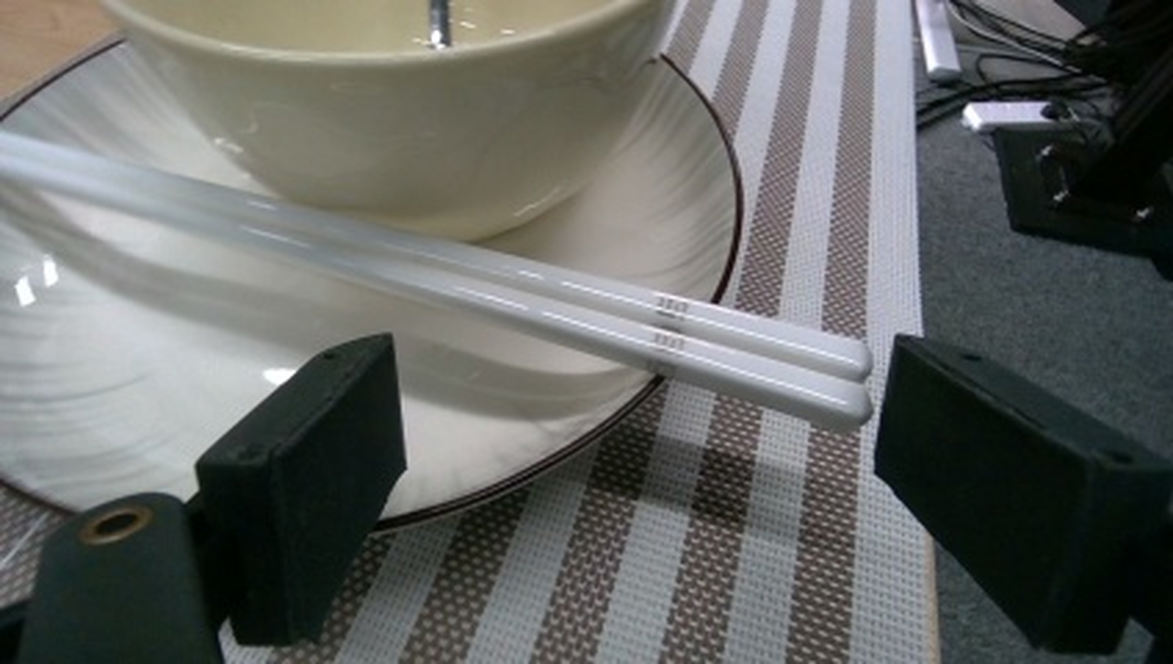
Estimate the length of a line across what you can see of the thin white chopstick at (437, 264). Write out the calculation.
Physical size ≈ 1.2 cm
Endpoints: (427, 299), (444, 243)
Apparent size = √((444 − 427)² + (299 − 243)²) = 59 px
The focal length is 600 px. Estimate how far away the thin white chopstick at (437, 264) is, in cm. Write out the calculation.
Distance = focal length × physical size / apparent size = 600 × 1.2 / 59 = 12.2 cm
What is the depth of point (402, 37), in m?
0.174
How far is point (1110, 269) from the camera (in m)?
1.026
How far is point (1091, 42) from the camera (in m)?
1.251
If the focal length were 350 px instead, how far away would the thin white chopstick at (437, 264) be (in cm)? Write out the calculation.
Distance = focal length × physical size / apparent size = 350 × 1.2 / 59 = 7.1 cm
